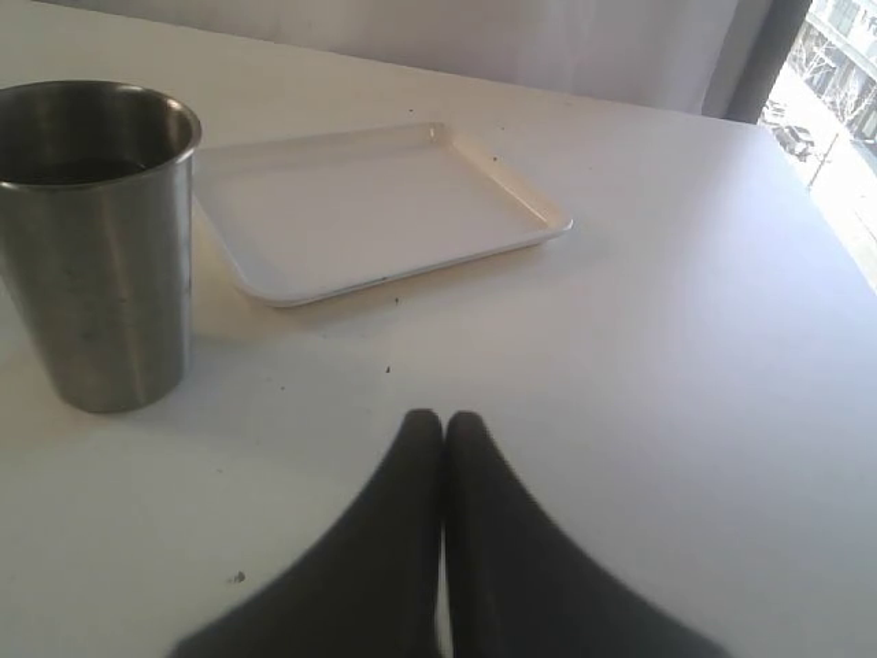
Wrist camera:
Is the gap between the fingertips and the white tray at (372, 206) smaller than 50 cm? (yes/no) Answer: Yes.
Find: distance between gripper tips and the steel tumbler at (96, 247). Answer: About 7.1 in.
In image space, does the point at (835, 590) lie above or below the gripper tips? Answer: Below.
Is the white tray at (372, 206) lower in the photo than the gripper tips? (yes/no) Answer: No.
